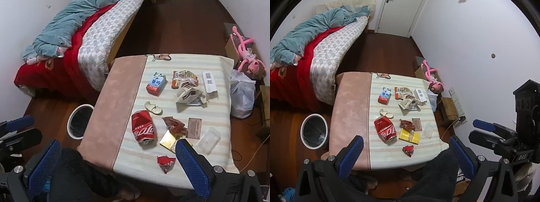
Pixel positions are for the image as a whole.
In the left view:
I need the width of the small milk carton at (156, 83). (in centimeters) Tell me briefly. About 6.4 centimetres, judging by the image.
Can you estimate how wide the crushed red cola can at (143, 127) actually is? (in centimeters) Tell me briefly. 7.9 centimetres, roughly.
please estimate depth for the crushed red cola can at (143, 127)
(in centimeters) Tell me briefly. Roughly 44.6 centimetres from the viewpoint.
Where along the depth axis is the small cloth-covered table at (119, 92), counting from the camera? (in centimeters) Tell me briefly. Maybe 63.3 centimetres.
